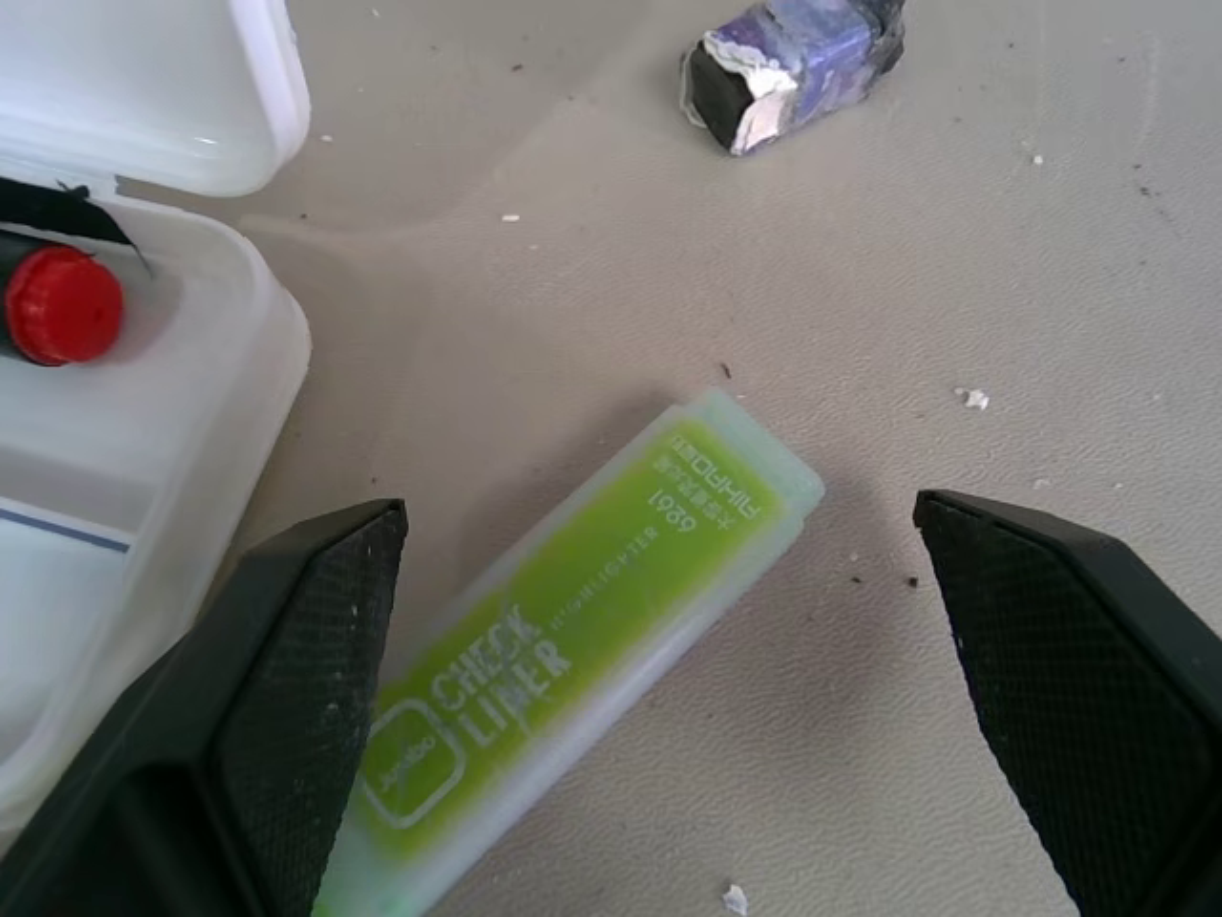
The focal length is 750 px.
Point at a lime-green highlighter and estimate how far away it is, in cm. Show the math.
Pixel: (575, 669)
Endpoints: (464, 595), (602, 733)
Apparent size = sqrt((602 - 464)**2 + (733 - 595)**2) = 195 px
Physical size ~ 2.4 cm
Distance = focal length * physical size / apparent size = 750 * 2.4 / 195 = 9.2 cm
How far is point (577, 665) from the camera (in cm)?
9.0
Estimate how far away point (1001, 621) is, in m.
0.081
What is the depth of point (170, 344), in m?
0.117
